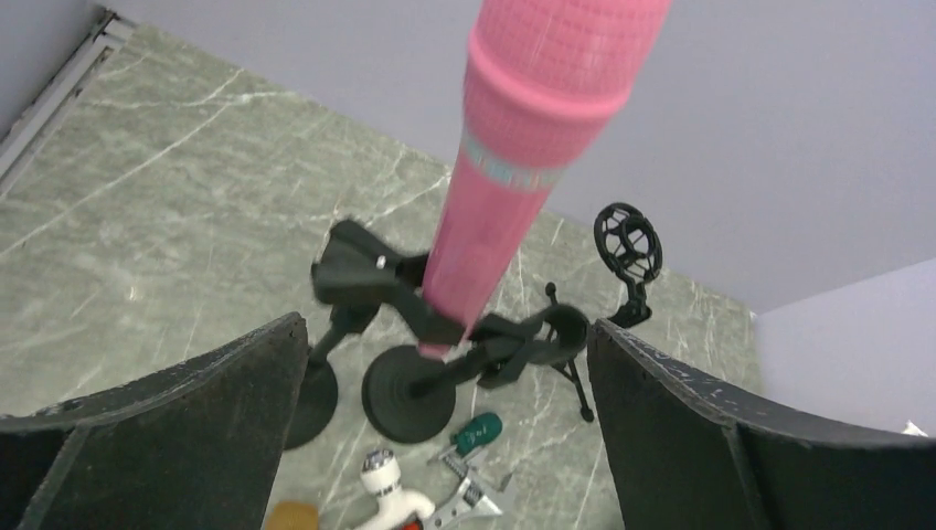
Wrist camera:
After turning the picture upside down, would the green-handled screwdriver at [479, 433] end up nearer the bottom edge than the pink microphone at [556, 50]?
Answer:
No
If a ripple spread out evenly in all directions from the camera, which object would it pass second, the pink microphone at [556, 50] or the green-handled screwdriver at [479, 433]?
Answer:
The green-handled screwdriver
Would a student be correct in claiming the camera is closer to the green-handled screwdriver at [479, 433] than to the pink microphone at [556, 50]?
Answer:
No
